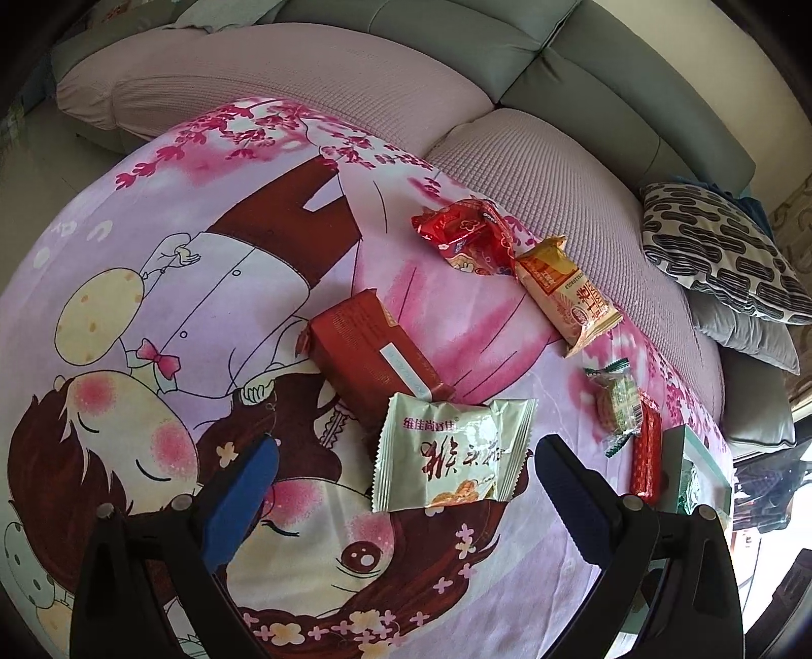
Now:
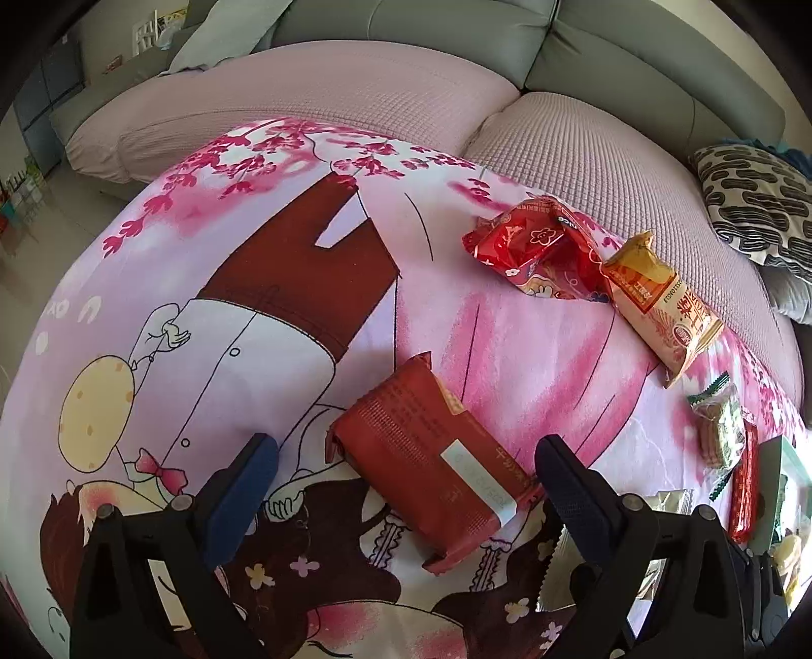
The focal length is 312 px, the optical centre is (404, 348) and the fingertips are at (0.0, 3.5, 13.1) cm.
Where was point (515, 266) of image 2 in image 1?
[446, 243]
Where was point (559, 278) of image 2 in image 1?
[478, 257]
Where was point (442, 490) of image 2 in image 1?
[379, 374]
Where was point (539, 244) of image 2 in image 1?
[465, 229]
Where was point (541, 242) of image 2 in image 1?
[467, 228]
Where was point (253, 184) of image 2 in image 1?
[255, 153]
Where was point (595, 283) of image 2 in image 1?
[503, 261]
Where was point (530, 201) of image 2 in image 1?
[466, 200]
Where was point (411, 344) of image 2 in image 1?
[363, 285]
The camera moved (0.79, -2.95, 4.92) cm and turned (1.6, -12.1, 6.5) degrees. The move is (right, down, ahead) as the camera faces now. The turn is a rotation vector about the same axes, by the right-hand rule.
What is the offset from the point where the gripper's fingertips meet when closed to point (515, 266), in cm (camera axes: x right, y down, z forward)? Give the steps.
Same point in image 1: (446, 243)
Lens distortion: too large to triangulate
Depth by eye ≈ 12.9 cm
Right of the camera ≈ 4.9 cm
Down from the camera ≈ -3.6 cm
Offset = (right, down, depth) - fingertips = (4.9, -3.6, 12.9) - (0.0, 3.5, 13.1) = (4.9, -7.1, -0.2) cm
If I closed now, would that point be between the fingertips? no
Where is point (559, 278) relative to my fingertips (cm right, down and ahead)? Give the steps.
Same point in image 1: (478, 257)
Lens distortion: large, but it mostly cancels out here
Corrected for the turn = (478, 257) rotated by (-1.6, 12.1, -6.5) degrees = (540, 248)
Shift in y = 248 - 278 = -30 px
Pixels from centre = 248 - 348 = -100 px
Depth = (focal length * move down - pixels from centre * move ahead) / shift = (312 * (-2.95) - (-100) * 4.92) / (-30) = (-920.4 - (-492)) / (-30) = -428.4 / (-30) = 14.3 cm
Right of the camera ≈ 7.9 cm
Down from the camera ≈ -3.6 cm
Offset = (right, down, depth) - fingertips = (7.9, -3.6, 14.3) - (0.0, 3.5, 13.1) = (7.9, -7.1, 1.2) cm
If I closed now, would that point be between the fingertips? no
